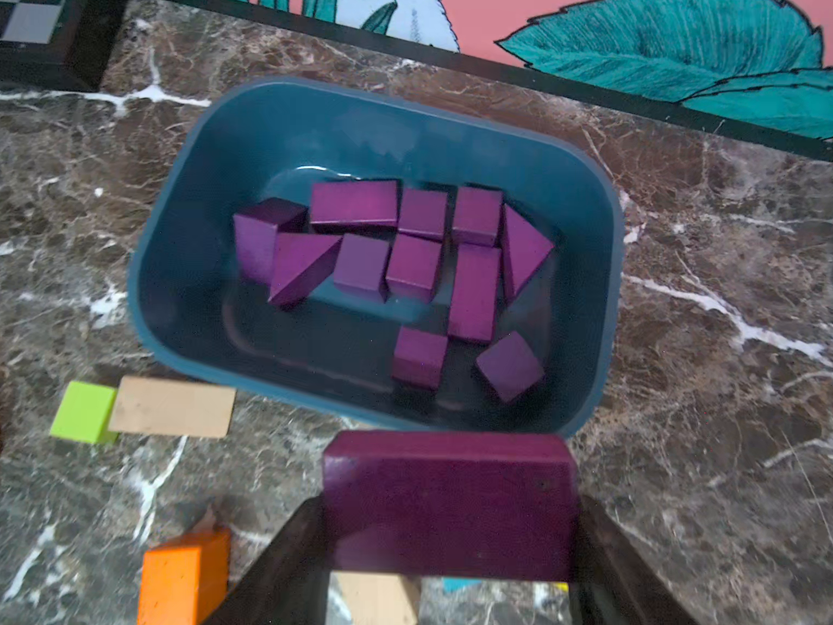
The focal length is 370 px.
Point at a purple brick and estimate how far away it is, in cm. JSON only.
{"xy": [473, 301], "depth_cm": 23.2}
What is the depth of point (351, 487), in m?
0.08
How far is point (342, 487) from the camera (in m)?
0.08
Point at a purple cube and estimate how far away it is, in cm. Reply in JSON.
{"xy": [509, 367], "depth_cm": 20.8}
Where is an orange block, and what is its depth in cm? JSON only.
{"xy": [183, 566], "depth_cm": 18.7}
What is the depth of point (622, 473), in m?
0.23
